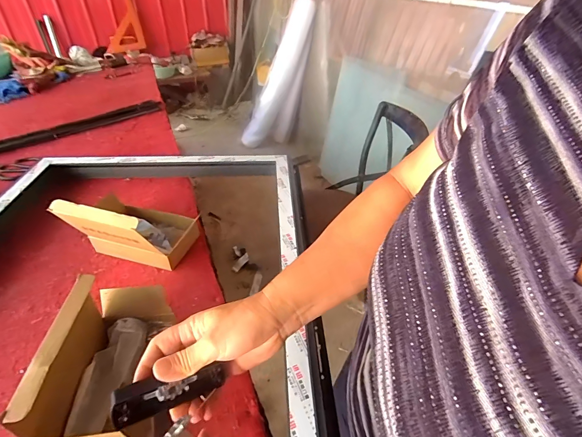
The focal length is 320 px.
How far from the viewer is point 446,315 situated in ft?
0.597

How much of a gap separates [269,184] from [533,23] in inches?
75.16

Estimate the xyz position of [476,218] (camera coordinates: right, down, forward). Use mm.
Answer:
(110, 0, 188)

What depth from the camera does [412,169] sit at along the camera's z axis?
1.106ft

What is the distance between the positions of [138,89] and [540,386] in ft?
5.779

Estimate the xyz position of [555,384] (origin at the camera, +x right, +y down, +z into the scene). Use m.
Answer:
(0.106, 0.067, 0.128)

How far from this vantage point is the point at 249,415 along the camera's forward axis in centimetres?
44.6

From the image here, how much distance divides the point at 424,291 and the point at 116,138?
1.141 meters

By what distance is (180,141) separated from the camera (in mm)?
2760

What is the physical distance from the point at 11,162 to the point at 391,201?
1159 mm

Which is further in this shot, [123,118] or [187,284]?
[123,118]

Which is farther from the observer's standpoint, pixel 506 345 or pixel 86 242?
pixel 86 242

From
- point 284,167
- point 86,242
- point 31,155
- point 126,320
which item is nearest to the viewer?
point 126,320

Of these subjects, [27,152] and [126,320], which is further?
[27,152]

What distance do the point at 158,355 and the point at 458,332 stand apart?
0.261 meters

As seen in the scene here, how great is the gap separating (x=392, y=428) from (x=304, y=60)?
9.329 feet

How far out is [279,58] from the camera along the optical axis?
2425 mm

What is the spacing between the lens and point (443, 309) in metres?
0.185

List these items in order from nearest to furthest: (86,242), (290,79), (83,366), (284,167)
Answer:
(83,366), (86,242), (284,167), (290,79)

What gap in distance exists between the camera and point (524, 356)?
142mm

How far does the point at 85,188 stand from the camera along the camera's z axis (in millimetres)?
834

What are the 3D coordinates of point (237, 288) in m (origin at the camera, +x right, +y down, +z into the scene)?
(-0.271, 0.351, 1.596)

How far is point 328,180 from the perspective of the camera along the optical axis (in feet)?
8.507
